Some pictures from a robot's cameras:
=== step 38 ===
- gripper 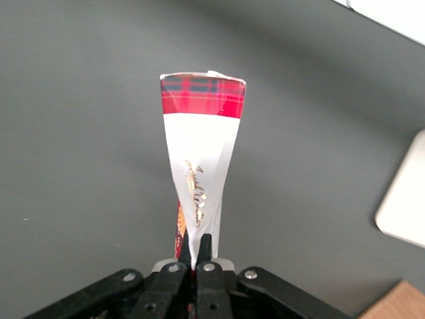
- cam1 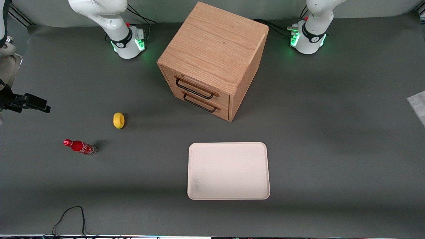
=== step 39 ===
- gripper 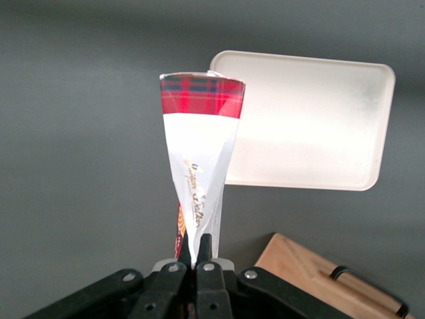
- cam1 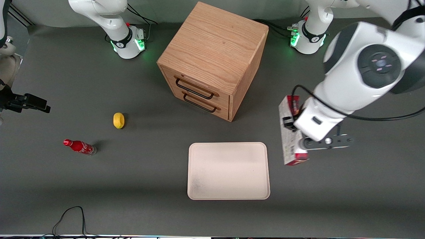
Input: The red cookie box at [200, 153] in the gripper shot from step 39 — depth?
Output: Around 13.3cm.
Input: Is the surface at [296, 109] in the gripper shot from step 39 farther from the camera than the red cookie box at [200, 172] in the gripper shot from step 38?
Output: Yes.
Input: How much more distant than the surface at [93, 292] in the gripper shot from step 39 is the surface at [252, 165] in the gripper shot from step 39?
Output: Around 44.5cm.
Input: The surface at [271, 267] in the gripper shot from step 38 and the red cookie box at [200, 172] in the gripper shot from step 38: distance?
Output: Around 59.5cm.
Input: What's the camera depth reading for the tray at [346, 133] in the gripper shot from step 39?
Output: Around 54.3cm.
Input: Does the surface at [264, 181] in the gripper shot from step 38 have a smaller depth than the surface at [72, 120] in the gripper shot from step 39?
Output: No.
